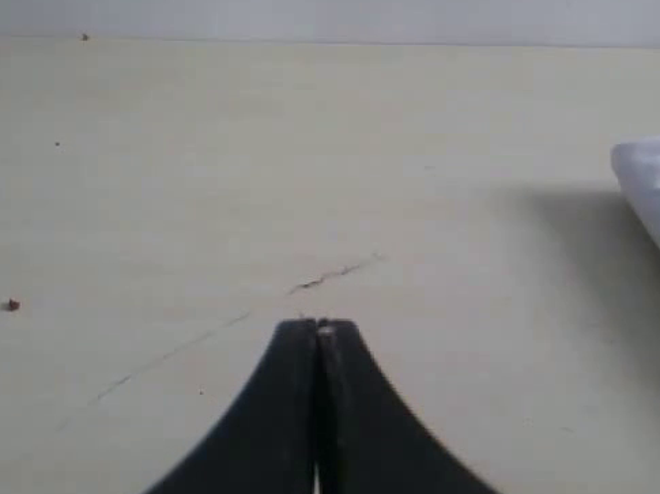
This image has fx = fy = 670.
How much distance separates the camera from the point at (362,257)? Approximately 405 mm.
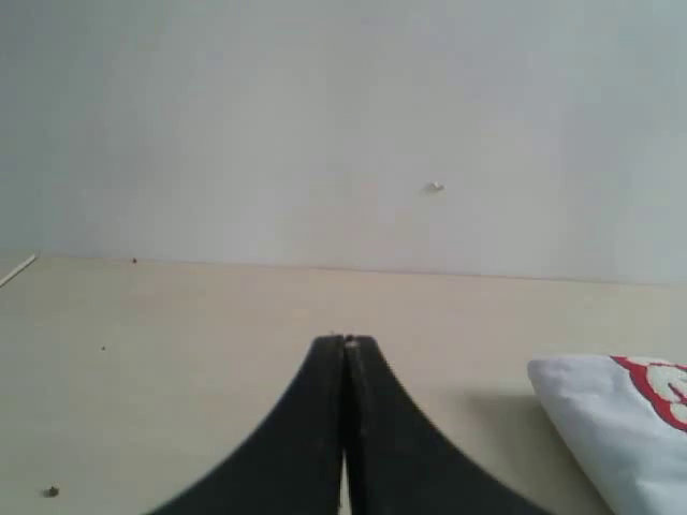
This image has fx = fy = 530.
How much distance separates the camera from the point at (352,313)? Approximately 606 mm.
